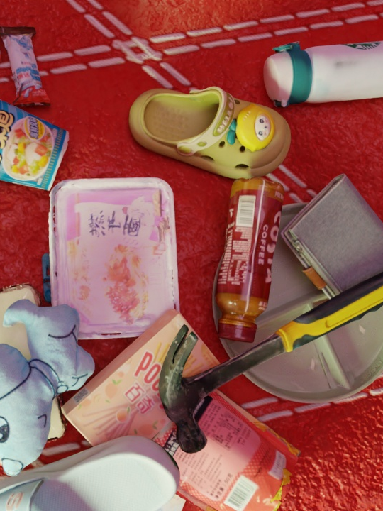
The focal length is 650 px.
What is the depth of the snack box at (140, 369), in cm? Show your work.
Endpoints: (89, 443), (202, 341)
Real span ~ 15.8 cm
Span in pixels = sqrt((202 - 89)**2 + (443 - 341)**2) = 152 px
Depth = focal length * real span / span in pixels = 650 * 15.8 / 152 = 67.6 cm
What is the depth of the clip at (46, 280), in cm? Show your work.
Endpoints: (45, 253), (47, 302)
Real span ~ 5.6 cm
Span in pixels = sqrt((47 - 45)**2 + (302 - 253)**2) = 49 px
Depth = focal length * real span / span in pixels = 650 * 5.6 / 49 = 74.3 cm
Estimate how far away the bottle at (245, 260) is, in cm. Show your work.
Endpoints: (260, 177), (233, 340)
Real span ~ 17.9 cm
Span in pixels = sqrt((260 - 233)**2 + (340 - 177)**2) = 165 px
Depth = focal length * real span / span in pixels = 650 * 17.9 / 165 = 70.5 cm
